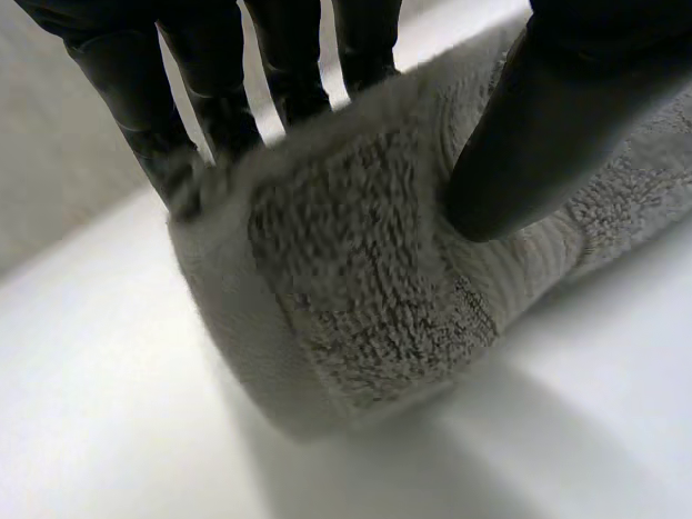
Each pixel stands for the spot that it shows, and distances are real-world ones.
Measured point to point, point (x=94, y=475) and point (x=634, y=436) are thirty centimetres apart.
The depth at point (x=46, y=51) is fifty-three centimetres.
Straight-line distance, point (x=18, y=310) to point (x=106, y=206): twenty centimetres.
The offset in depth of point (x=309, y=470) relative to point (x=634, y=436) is four centimetres.
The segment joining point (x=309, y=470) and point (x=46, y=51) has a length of fifty-nine centimetres.
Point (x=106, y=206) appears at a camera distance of sixty-two centimetres.
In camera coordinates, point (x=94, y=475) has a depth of twenty-seven centimetres.
